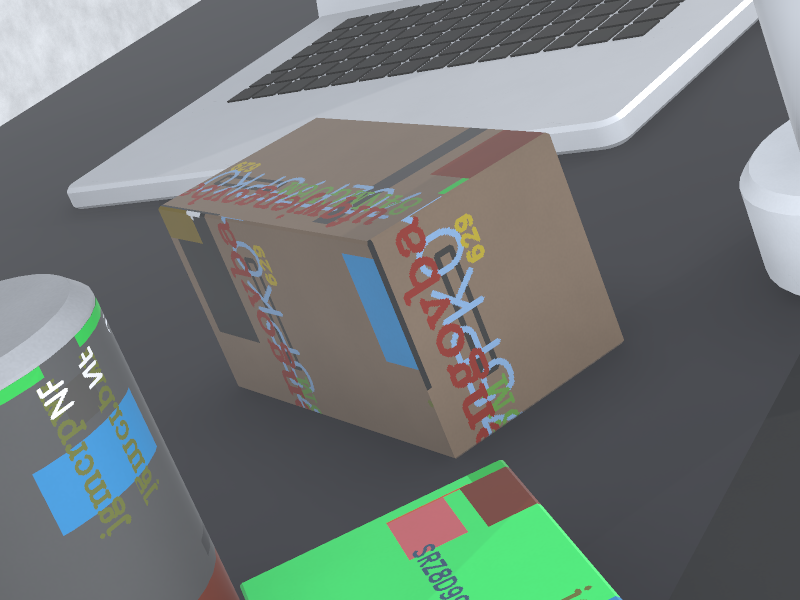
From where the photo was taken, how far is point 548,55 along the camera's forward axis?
2.683 feet

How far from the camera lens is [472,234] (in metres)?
0.512

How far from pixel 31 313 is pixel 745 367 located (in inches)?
7.99

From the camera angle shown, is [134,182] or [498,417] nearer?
[498,417]

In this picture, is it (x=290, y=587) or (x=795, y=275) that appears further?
(x=795, y=275)

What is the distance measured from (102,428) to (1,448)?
0.025 meters

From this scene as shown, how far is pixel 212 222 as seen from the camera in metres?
0.572

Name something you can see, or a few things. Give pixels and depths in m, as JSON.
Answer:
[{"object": "box", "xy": [398, 275], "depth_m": 0.500}]

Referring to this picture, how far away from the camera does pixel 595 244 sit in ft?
2.056

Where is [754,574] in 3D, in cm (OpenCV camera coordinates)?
(8.0, 6.2, 41.2)

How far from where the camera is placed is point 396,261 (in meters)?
0.499

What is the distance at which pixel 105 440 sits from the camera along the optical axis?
15.95 inches

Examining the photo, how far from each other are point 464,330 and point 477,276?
16 mm

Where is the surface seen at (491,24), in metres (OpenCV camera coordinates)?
(0.045, -0.137, 0.903)

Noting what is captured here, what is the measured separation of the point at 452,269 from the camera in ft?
1.673

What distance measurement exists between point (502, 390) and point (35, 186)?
1.781 ft

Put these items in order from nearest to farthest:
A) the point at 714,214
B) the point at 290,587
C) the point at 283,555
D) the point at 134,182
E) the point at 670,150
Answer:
the point at 290,587, the point at 283,555, the point at 714,214, the point at 670,150, the point at 134,182

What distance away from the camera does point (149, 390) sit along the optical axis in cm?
65.8
